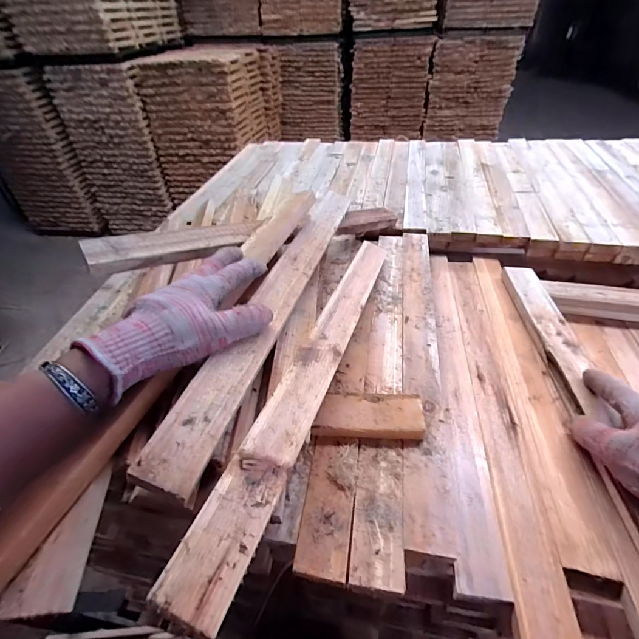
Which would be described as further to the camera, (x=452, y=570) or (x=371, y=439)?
(x=371, y=439)

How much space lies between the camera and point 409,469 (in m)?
0.327

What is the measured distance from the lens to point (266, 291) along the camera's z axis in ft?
1.225

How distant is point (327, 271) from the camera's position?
55.3 cm

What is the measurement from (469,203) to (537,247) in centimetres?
16.2

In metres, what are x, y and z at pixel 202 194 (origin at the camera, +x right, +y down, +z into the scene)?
(-0.265, -0.284, 0.802)

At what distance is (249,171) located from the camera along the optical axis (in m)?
0.877

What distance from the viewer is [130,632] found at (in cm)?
122.4

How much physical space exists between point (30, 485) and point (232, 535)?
16.0 centimetres

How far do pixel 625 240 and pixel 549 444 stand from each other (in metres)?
0.404

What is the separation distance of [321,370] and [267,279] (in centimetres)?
12.1

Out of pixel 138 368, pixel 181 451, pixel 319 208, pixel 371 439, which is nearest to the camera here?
pixel 181 451

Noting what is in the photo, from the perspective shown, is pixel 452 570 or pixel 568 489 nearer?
pixel 452 570

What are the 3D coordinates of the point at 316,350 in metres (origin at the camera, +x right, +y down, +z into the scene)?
(-0.003, 0.031, 0.355)

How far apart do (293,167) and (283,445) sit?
774mm

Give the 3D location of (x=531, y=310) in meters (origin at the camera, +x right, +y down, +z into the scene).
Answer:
(0.283, -0.013, 0.473)

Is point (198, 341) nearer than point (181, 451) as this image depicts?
No

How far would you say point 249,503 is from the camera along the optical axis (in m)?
0.234

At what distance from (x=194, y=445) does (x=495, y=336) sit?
39.5 cm

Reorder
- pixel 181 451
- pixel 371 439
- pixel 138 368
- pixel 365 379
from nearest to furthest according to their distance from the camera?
1. pixel 181 451
2. pixel 138 368
3. pixel 371 439
4. pixel 365 379

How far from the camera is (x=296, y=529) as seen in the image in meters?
0.295

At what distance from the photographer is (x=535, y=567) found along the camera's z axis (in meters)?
0.280

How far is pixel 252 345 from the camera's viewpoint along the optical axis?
0.322 m
